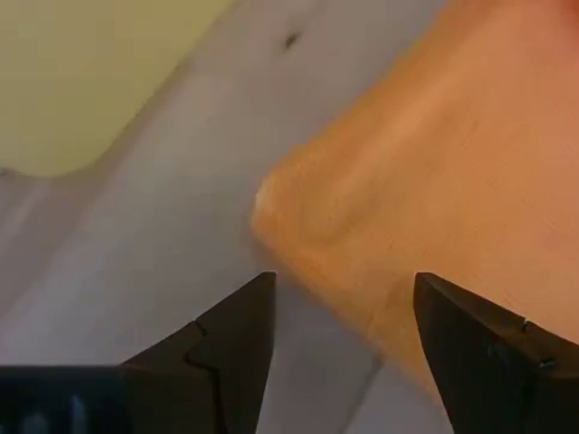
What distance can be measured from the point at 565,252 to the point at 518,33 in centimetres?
7.9

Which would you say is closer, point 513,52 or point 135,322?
point 135,322

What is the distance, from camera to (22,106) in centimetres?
11.5

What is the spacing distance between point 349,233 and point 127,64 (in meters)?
0.083

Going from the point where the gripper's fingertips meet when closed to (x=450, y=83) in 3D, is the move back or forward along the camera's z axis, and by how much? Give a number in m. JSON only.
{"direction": "forward", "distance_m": 0.020}

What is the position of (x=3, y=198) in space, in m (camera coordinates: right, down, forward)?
(-0.079, -0.005, 0.111)

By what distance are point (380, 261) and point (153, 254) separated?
0.212 feet

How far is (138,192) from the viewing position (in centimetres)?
11.4

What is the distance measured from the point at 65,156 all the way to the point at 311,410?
0.320 ft

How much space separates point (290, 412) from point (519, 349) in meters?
0.065

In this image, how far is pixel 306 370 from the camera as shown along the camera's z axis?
10.7cm

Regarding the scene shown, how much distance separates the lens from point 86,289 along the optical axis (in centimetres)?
10.7

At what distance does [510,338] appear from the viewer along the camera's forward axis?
0.065 m

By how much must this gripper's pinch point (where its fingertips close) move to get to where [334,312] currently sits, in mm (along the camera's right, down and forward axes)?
(-4, 8, 2)

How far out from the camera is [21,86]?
116 mm

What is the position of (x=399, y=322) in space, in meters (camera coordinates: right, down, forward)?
(0.032, 0.030, 0.111)

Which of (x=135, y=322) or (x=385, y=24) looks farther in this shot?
(x=385, y=24)

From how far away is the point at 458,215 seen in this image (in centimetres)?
11.9

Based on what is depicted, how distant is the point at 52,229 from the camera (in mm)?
110

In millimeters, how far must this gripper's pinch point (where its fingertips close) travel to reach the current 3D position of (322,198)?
27

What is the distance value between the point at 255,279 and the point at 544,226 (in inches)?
3.67

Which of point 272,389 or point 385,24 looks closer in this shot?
point 272,389

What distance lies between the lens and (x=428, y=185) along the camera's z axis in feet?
0.395

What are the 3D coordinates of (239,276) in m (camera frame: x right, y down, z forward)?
(-0.014, 0.017, 0.111)

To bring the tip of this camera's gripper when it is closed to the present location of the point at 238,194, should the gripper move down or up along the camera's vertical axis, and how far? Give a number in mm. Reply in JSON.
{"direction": "up", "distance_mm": 26}
